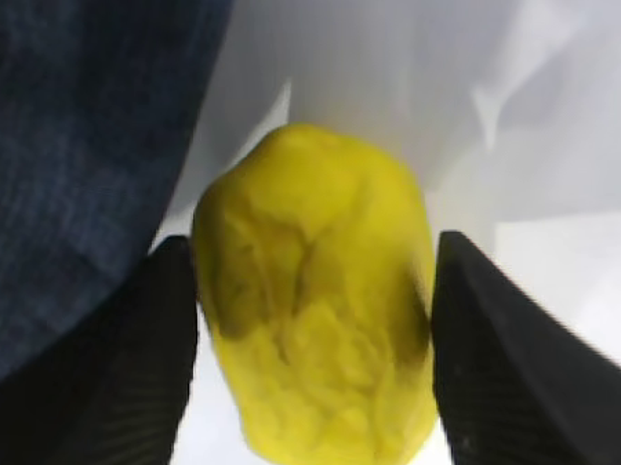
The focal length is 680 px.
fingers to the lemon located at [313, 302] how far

0.006 metres

